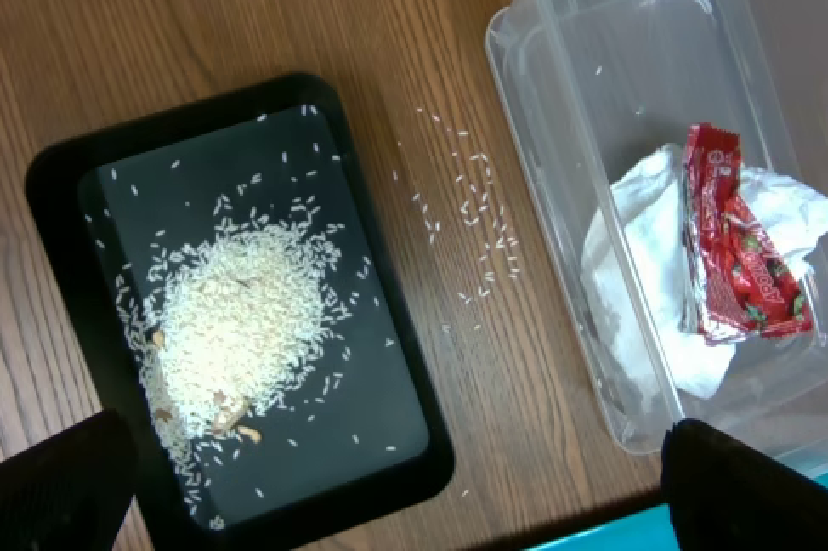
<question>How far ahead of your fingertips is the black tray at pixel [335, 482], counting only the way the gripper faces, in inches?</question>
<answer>7.5in from the fingertips.</answer>
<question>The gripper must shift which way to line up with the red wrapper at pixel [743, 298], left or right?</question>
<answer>I'm going with right.</answer>
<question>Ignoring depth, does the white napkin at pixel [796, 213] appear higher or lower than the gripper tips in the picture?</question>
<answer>The white napkin at pixel [796, 213] is higher in the picture.</answer>
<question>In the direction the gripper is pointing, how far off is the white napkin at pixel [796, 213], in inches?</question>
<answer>The white napkin at pixel [796, 213] is 9.7in ahead.</answer>
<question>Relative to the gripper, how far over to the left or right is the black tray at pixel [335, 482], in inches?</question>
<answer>Roughly 1.8in to the left.</answer>
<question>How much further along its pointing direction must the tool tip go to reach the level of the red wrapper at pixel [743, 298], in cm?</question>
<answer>21.4cm or so.</answer>
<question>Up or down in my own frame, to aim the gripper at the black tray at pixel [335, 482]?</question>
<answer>For pointing at the black tray at pixel [335, 482], the required vertical shift in the gripper's frame is down.</answer>
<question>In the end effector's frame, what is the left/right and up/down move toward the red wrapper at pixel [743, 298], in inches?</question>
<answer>The gripper should go 8.1in to the right and 4.0in down.</answer>
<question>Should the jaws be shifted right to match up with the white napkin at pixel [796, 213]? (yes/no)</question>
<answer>Yes</answer>
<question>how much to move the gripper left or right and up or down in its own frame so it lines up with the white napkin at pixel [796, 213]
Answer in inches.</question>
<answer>Move 9.7in to the right and 2.3in down.</answer>
